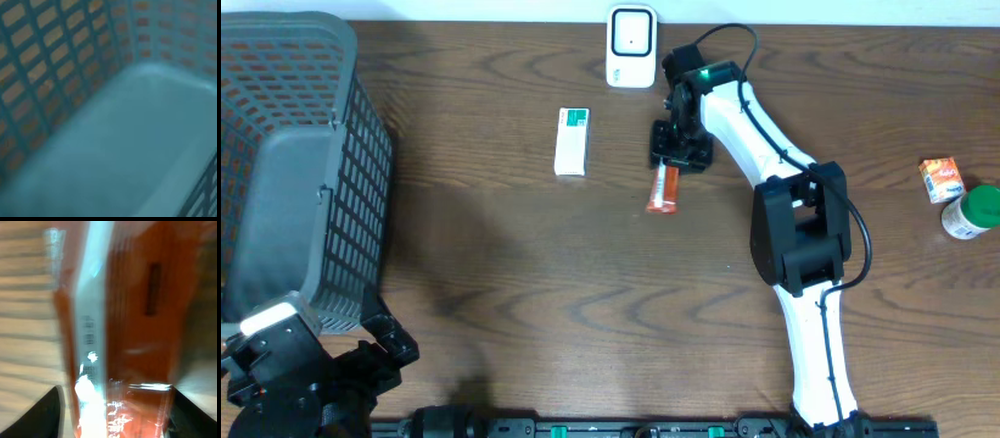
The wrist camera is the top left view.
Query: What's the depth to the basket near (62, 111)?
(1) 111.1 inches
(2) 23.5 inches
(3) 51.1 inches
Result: (2)
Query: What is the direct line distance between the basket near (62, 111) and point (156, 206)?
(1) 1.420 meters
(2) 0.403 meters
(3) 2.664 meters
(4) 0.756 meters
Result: (2)
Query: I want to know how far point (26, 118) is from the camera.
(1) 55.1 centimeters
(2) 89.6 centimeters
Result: (1)
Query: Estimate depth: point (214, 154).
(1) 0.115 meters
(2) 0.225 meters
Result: (2)
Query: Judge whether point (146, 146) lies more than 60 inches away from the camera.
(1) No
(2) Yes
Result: (1)
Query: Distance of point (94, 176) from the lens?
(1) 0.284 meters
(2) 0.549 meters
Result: (2)
